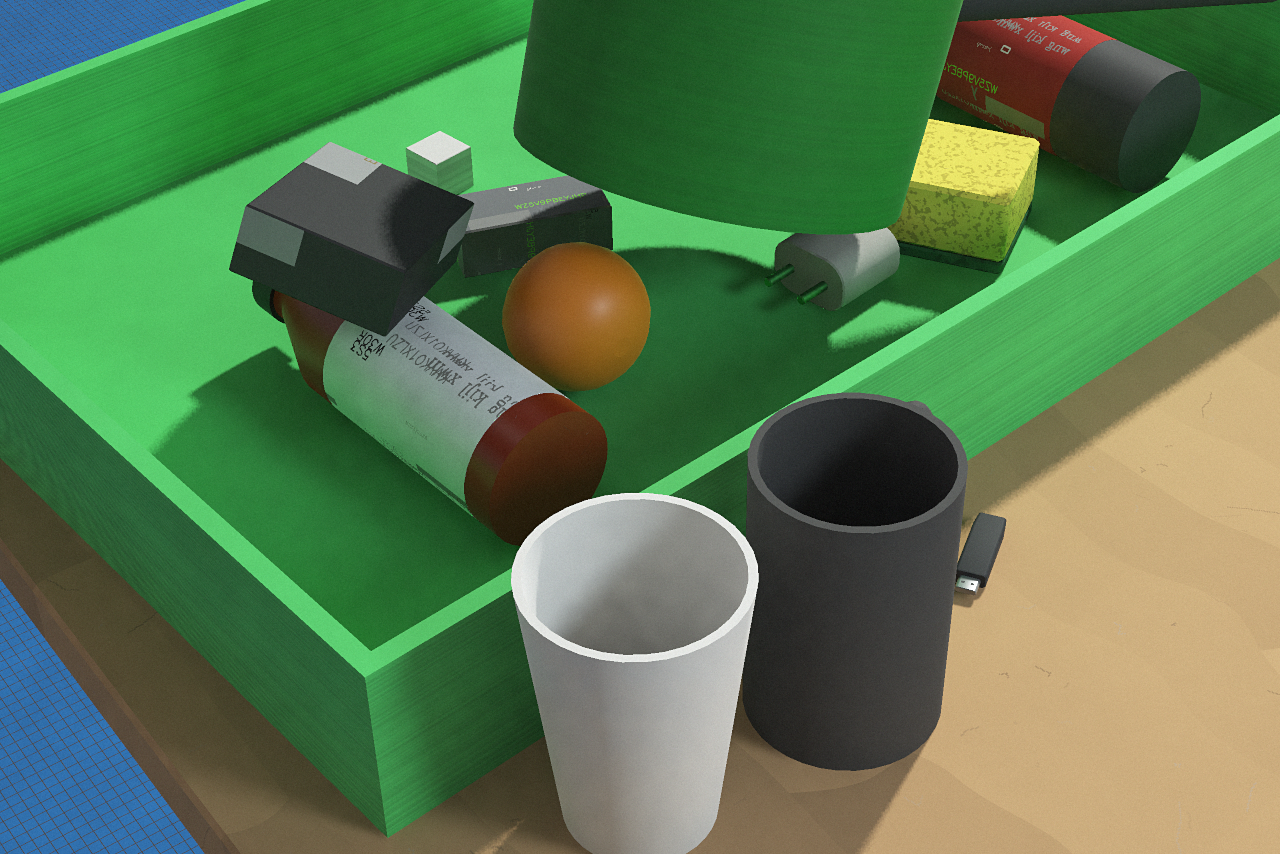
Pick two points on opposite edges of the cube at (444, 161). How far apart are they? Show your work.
Physical span ≈ 3.2 cm
Edges: (409, 146), (472, 173)
Span in the image = √((472 - 409)² + (173 - 146)²) = 69 px
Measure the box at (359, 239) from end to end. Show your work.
Physical span ≈ 8.2 cm
Edges: (258, 196), (442, 275)
Span in the image = √((442 - 258)² + (275 - 196)²) = 200 px
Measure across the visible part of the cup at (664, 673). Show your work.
Physical span ≈ 6.3 cm
Edges: (531, 673), (741, 673)
Span in the image = 741 - 531 = 210 px
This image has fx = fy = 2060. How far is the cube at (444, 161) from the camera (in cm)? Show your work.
Distance = focal length × physical span / span in the image = 2060 × 3.2 / 69 = 95.5 cm
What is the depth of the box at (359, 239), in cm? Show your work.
Distance = focal length × physical span / span in the image = 2060 × 8.2 / 200 = 84.5 cm
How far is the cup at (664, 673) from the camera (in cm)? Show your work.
Distance = focal length × physical span / span in the image = 2060 × 6.3 / 210 = 61.8 cm
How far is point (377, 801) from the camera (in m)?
0.667
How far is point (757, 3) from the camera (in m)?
0.750
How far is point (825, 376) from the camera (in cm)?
85.8
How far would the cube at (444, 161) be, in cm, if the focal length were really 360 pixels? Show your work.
Distance = focal length × physical span / span in the image = 360 × 3.2 / 69 = 16.7 cm
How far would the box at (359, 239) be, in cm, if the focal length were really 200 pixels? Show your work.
Distance = focal length × physical span / span in the image = 200 × 8.2 / 200 = 8.2 cm
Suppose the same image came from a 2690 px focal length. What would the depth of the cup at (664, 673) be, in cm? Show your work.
Distance = focal length × physical span / span in the image = 2690 × 6.3 / 210 = 80.7 cm
